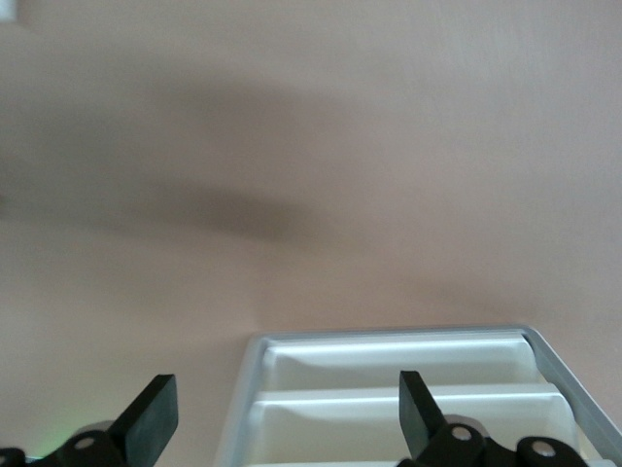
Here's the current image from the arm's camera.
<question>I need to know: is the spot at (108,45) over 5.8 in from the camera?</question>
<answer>yes</answer>
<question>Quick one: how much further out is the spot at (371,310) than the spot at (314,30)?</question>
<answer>4.1 in</answer>
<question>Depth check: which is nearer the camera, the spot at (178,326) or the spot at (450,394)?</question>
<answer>the spot at (450,394)</answer>
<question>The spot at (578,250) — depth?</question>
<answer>13.4 in</answer>
